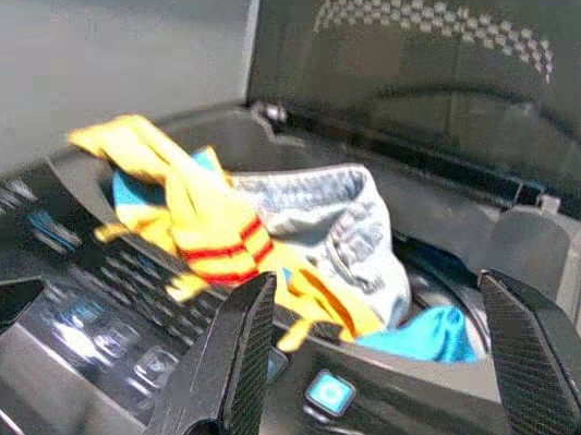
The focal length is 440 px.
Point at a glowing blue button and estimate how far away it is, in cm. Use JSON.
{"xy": [329, 390], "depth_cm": 19.2}
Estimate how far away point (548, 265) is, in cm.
39.5
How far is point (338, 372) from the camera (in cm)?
20.1
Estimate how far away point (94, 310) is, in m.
0.227
